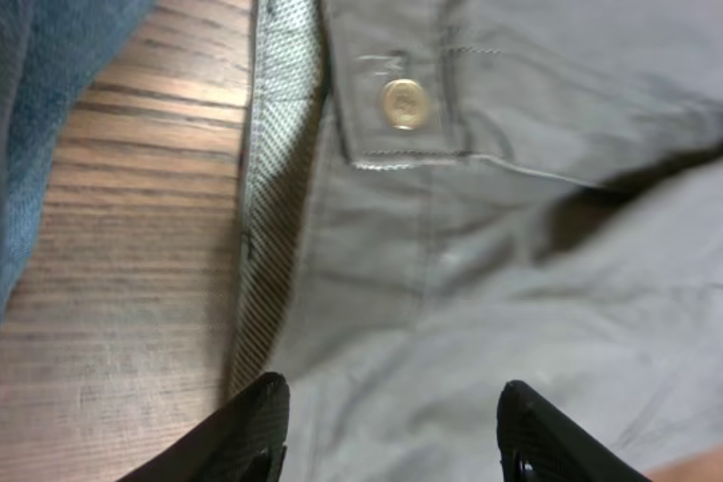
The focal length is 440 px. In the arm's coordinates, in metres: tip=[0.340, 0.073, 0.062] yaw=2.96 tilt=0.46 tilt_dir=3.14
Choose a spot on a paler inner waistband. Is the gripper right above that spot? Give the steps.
Paler inner waistband: at (279, 201)
Spot straight below the gripper: (307, 272)
Error right in the image: about -0.007 m
Error up in the image: about 0.025 m
Image right, in the arm's axes = (cos(yaw), sin(yaw)) = (cos(2.96), sin(2.96)) = (-0.984, 0.181)
Image up, in the arm's axes = (-sin(yaw), cos(yaw)) = (-0.181, -0.984)
Move = error right * image right + error up * image up = -0.007 * (-0.984, 0.181) + 0.025 * (-0.181, -0.984) = (0.002, -0.026) m
Target = tip + move = (0.340, 0.073) + (0.002, -0.026) = (0.342, 0.047) m
Distance to move = sqrt(0.002^2 + (-0.026)^2) = 0.026 m
Lined up (within 0.02 m)? 0.026 >= 0.02, so no
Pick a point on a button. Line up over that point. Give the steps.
Button: at (400, 105)
Spot straight below the gripper: (307, 272)
Error right in the image: about 0.037 m
Error up in the image: about 0.055 m
Image right, in the arm's axes = (cos(yaw), sin(yaw)) = (cos(2.96), sin(2.96)) = (-0.984, 0.181)
Image up, in the arm's axes = (-sin(yaw), cos(yaw)) = (-0.181, -0.984)
Move = error right * image right + error up * image up = 0.037 * (-0.984, 0.181) + 0.055 * (-0.181, -0.984) = (-0.046, -0.047) m
Target = tip + move = (0.340, 0.073) + (-0.046, -0.047) = (0.294, 0.026) m
Distance to move = sqrt((-0.046)^2 + (-0.047)^2) = 0.066 m
Lined up already (within 0.02 m)? 0.066 >= 0.02, so no
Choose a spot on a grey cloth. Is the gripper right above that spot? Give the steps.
Grey cloth: at (529, 295)
Spot straight below the gripper: (307, 272)
Error right in the image: about 0.100 m
Error up in the image: about -0.029 m
Image right, in the arm's axes = (cos(yaw), sin(yaw)) = (cos(2.96), sin(2.96)) = (-0.984, 0.181)
Image up, in the arm's axes = (-sin(yaw), cos(yaw)) = (-0.181, -0.984)
Move = error right * image right + error up * image up = 0.100 * (-0.984, 0.181) + (-0.029) * (-0.181, -0.984) = (-0.093, 0.047) m
Target = tip + move = (0.340, 0.073) + (-0.093, 0.047) = (0.247, 0.120) m
Distance to move = sqrt((-0.093)^2 + 0.047^2) = 0.104 m
Lined up (within 0.02 m)? 0.104 >= 0.02, so no
